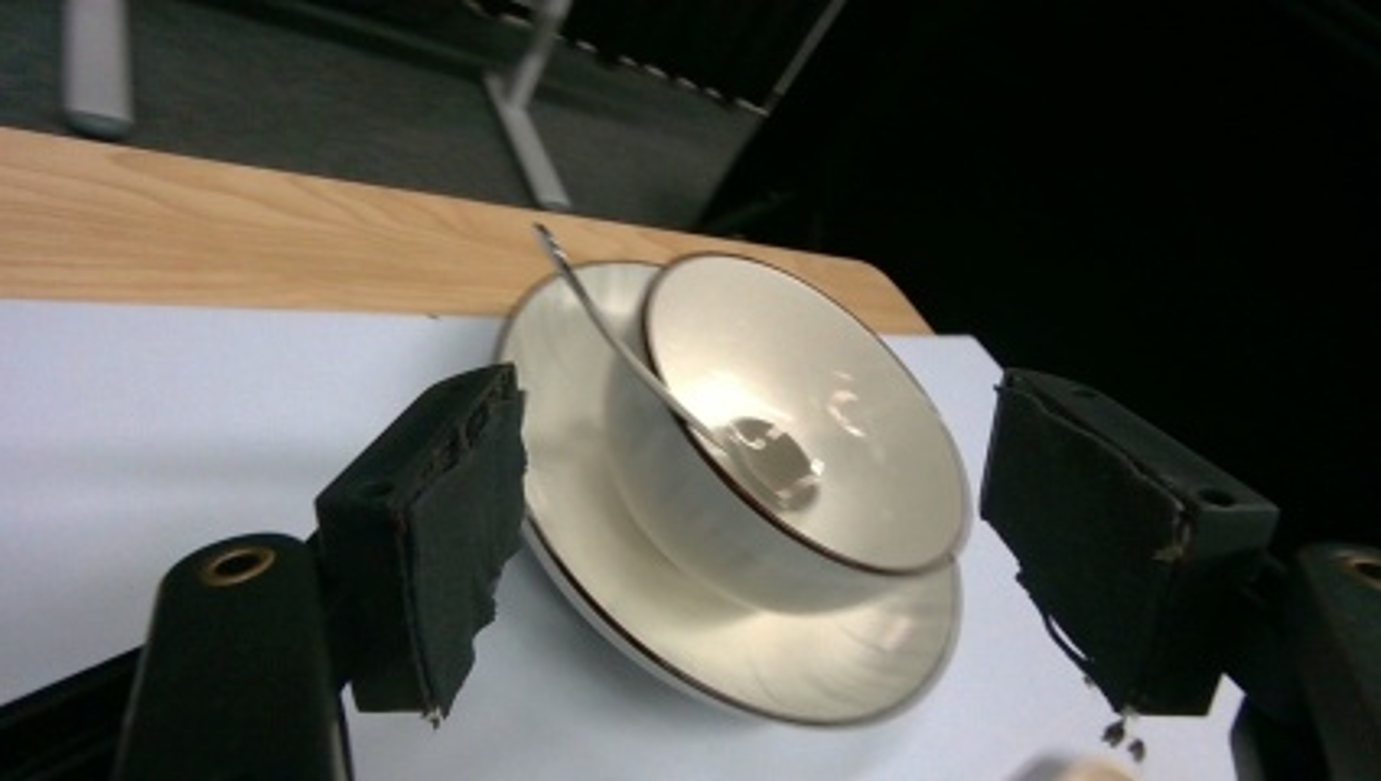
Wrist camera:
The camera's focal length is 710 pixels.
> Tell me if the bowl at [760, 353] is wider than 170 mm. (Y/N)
N
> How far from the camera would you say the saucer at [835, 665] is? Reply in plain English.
The camera is 216 mm from the saucer at [835, 665].
